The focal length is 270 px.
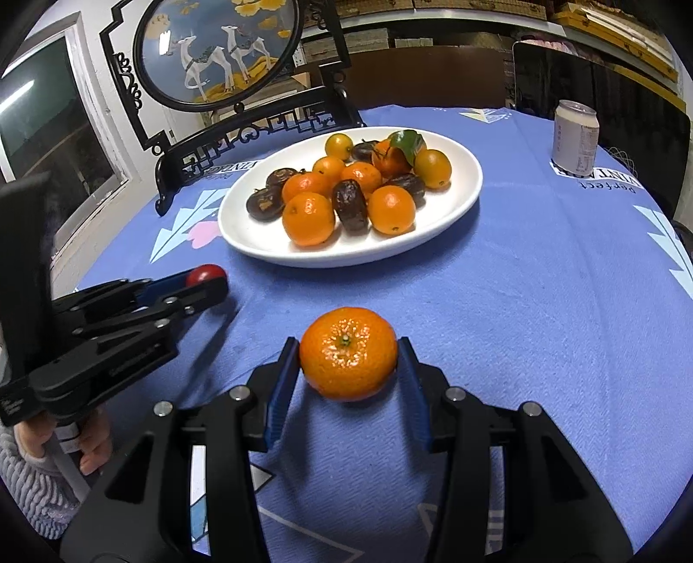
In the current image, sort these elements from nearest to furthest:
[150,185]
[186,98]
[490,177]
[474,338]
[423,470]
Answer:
[423,470] → [474,338] → [490,177] → [186,98] → [150,185]

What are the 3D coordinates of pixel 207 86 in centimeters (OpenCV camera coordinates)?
(-23.4, -31.7, 31.8)

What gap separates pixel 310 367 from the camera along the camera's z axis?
0.11 m

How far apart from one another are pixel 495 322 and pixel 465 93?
3.385 ft

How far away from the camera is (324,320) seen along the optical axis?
0.12 meters

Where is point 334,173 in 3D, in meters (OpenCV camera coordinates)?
(-0.012, -0.094, 0.236)

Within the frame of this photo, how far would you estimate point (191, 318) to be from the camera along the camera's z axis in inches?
7.67

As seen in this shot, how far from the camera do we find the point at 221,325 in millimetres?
184

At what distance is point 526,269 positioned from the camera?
15.9 cm

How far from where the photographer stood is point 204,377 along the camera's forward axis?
0.15 meters

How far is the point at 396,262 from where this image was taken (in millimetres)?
192

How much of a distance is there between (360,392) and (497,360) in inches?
3.23

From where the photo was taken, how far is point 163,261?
0.27 metres

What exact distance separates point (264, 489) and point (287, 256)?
0.14 m

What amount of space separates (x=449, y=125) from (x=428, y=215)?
10.97 inches

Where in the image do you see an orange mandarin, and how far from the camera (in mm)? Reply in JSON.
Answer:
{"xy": [348, 353], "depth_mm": 103}

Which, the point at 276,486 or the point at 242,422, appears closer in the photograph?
the point at 242,422

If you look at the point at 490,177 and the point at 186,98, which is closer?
the point at 490,177
